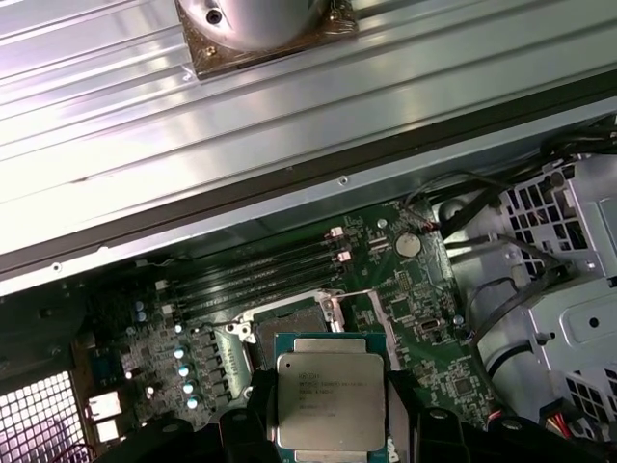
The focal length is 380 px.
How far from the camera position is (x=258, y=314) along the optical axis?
1.033 ft

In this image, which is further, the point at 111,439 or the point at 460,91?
the point at 460,91

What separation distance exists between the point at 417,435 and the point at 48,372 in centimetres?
26.7

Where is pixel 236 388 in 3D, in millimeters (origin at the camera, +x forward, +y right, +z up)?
(311, -59, -124)

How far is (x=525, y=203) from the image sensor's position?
0.967 ft

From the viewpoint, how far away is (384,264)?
12.53 inches

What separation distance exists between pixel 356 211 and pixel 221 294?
0.435ft

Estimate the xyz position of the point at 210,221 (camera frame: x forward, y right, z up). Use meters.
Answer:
(0.174, -0.045, 0.007)

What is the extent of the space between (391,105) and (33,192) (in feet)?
1.135

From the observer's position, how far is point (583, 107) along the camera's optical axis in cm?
17.6

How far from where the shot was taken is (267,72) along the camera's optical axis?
1.187 feet

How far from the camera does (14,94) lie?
361 mm

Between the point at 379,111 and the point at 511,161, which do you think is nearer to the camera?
the point at 511,161

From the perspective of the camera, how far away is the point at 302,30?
13.62 inches

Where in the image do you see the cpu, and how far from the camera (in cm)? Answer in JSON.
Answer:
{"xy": [331, 400], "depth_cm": 14.6}

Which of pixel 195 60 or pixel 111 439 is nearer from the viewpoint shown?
pixel 111 439

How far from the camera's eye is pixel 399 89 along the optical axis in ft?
1.168

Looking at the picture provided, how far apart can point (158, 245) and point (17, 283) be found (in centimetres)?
6.8
